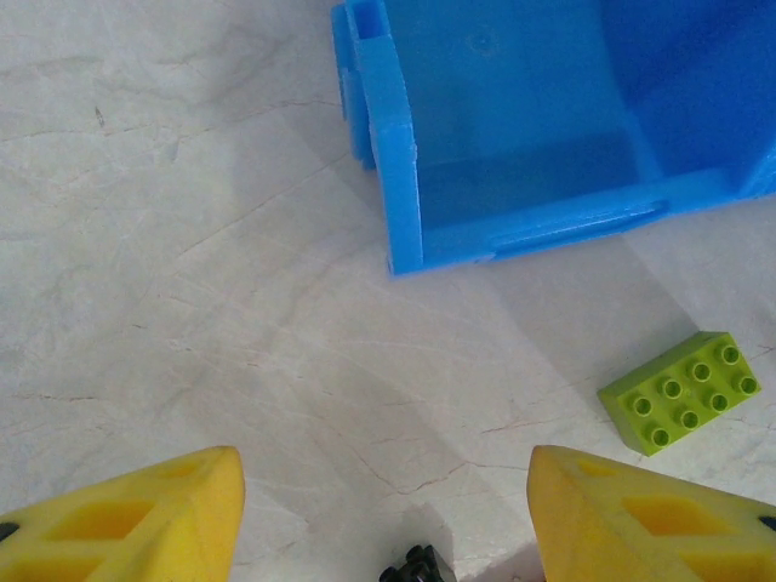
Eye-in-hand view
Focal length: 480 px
Prompt: The green lego at (669,397) length (millimeters)? Just the number.
Response: 65

Prompt: How far is the green lego at (669,397) from where the picture was taken (millimeters)? Just the number.
Response: 215

